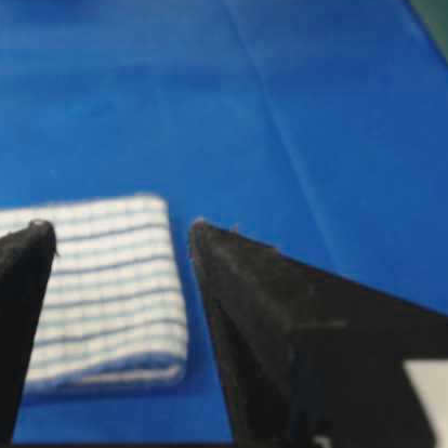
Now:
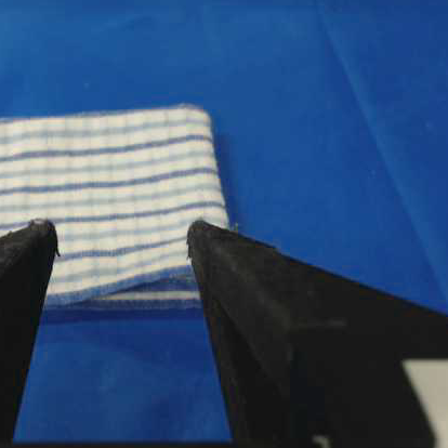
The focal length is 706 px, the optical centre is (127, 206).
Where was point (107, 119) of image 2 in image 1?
[73, 208]
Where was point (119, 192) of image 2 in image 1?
[85, 279]
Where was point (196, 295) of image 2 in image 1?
[157, 376]
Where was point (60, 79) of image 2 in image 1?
[28, 168]
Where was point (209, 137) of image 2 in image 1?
[165, 225]
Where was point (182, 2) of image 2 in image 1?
[138, 87]
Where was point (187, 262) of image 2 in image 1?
[149, 347]
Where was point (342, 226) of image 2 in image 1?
hidden
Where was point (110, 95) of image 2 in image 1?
[75, 182]
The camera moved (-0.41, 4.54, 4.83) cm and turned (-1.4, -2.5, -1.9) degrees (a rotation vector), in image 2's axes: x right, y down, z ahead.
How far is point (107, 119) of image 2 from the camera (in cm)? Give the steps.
Match in image 1: (73, 208)
Lens distortion: small
Corrected for the turn = (73, 208) rotated by (1.4, 2.5, 1.9) degrees = (104, 189)
Disparity in y = 189 - 119 = 70 px
Pixels from centre = 189 - 206 = -17 px
Depth = (focal length * move down - pixels from centre * move ahead) / disparity = (706 * 4.54 - (-17) * 4.83) / 70 = (3205.24 - (-82.11)) / 70 = 3287.35 / 70 = 47.0 cm
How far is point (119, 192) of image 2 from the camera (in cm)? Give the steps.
Match in image 1: (85, 279)
Lens distortion: small
Corrected for the turn = (85, 279) rotated by (1.4, 2.5, 1.9) degrees = (114, 261)
Disparity in y = 261 - 192 = 69 px
Pixels from centre = 261 - 206 = 55 px
Depth = (focal length * move down - pixels from centre * move ahead) / disparity = (706 * 4.54 - 55 * 4.83) / 69 = (3205.24 - 265.65) / 69 = 2939.59 / 69 = 42.6 cm
